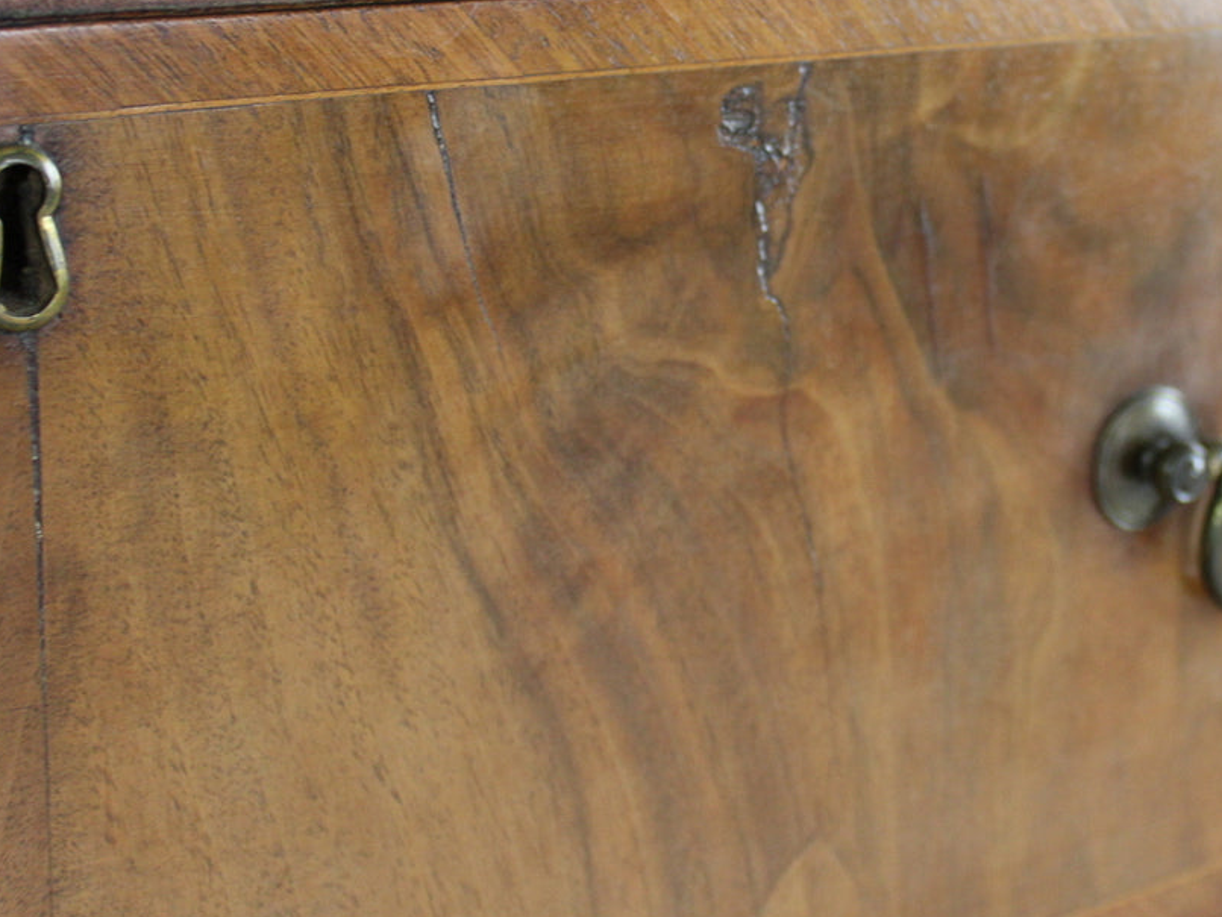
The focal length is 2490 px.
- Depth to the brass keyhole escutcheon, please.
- 37.7 cm.
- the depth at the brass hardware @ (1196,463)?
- 47.5 cm.
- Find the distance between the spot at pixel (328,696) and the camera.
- 41.1 cm.
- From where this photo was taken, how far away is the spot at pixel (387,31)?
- 39.7 cm.
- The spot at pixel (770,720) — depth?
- 45.6 cm.
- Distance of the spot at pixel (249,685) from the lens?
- 40.5 cm.
